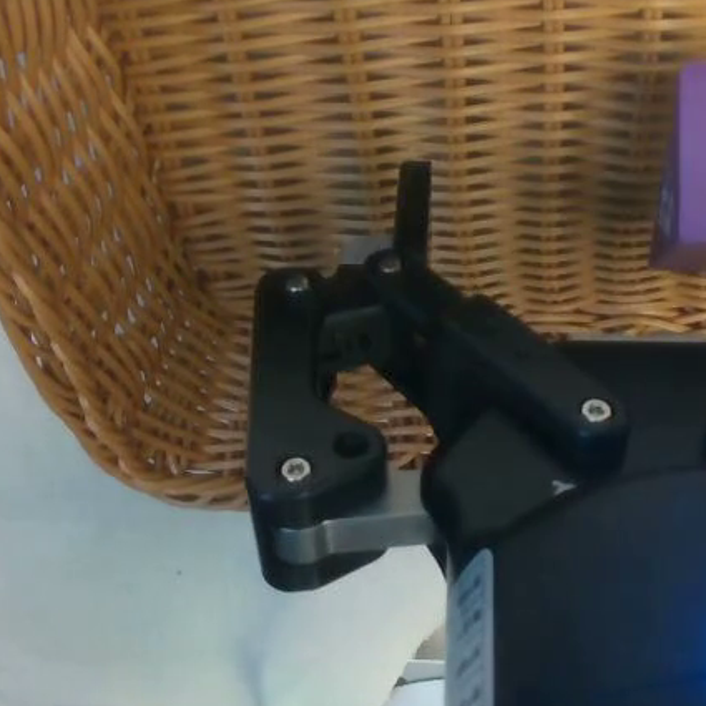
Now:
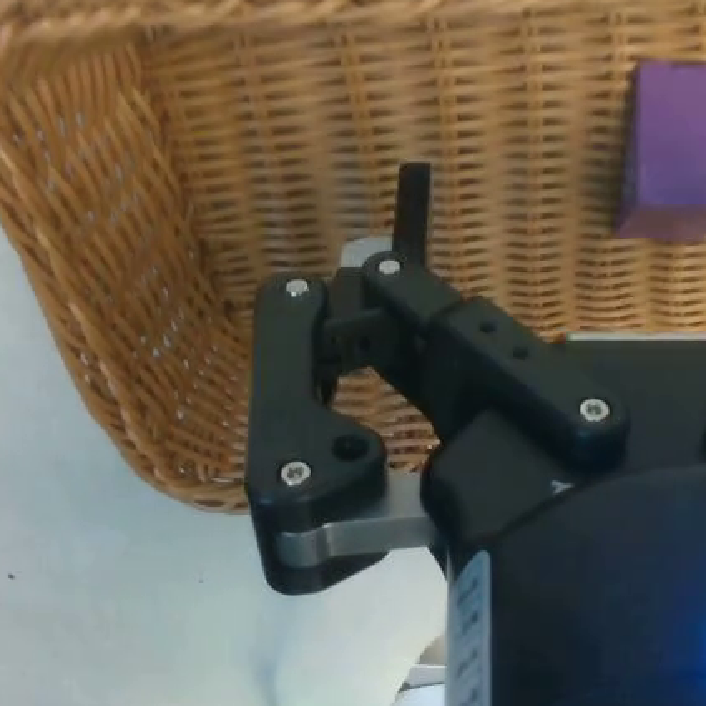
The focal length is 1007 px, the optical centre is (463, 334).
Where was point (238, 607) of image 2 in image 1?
[218, 598]
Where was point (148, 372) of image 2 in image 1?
[110, 353]
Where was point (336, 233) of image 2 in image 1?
[324, 196]
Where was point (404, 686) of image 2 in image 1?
[399, 682]
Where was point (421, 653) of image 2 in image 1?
[417, 647]
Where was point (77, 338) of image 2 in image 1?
[25, 315]
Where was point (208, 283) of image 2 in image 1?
[179, 251]
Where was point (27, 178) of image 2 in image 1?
out of view
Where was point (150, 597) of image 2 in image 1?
[123, 587]
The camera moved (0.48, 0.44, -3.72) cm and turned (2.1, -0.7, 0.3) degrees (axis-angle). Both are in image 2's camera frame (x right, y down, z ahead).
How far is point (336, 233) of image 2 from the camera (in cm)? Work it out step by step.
Same point in image 1: (324, 196)
Lens distortion: small
Corrected for the turn = (324, 196) rotated by (-2.1, 0.7, -0.3) degrees = (336, 234)
Parallax in y = 234 - 233 = 1 px, too small to triangulate
Depth by eye ≈ 32.8 cm
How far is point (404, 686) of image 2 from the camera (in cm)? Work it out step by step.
Same point in image 1: (399, 682)
Lens distortion: small
Corrected for the turn = (399, 682) rotated by (-2.1, 0.7, -0.3) degrees = (413, 724)
Parallax in y = 724 - 686 = 38 px
Pixels from centre = 724 - 334 = 390 px
Depth = (focal length × move down - pixels from centre × move ahead) / parallax = (1007 × 0.44 - 390 × (-3.72)) / 38 = (443.08 - (-1450.8)) / 38 = 1893.88 / 38 = 49.8 cm
